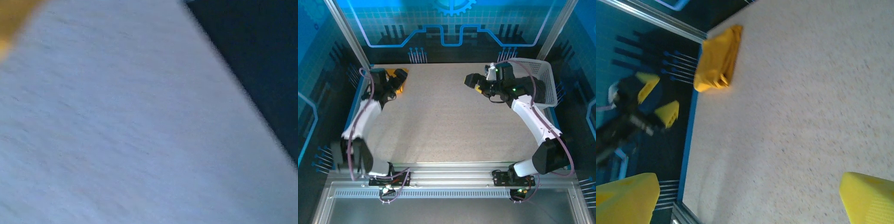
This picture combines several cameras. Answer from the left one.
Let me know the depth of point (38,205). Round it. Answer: 11 in
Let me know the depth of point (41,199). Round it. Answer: 11 in
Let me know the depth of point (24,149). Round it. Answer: 11 in
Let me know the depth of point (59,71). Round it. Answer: 12 in
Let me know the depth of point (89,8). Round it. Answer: 13 in
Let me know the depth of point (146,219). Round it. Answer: 14 in
